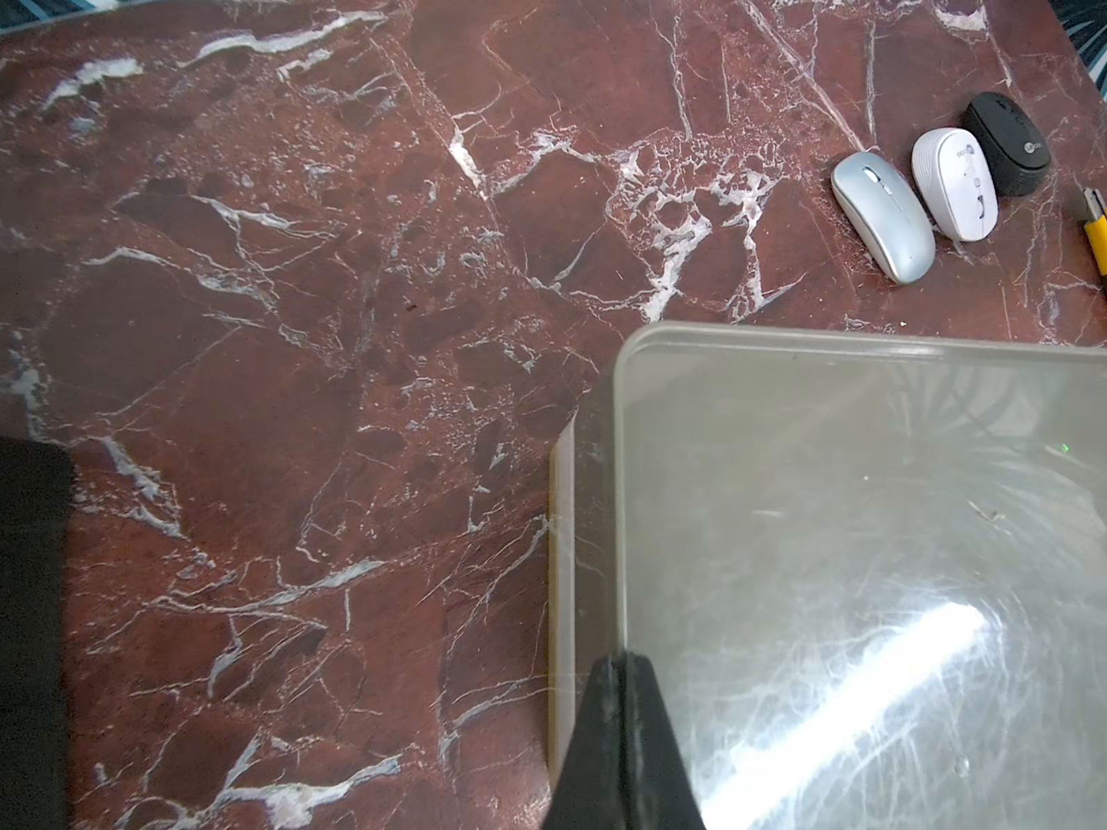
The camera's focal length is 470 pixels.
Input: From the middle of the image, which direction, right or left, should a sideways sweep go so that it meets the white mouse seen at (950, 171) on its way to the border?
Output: right
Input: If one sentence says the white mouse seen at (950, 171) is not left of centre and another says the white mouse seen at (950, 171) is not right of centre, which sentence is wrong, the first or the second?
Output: the second
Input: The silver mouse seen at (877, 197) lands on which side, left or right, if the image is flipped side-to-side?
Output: left
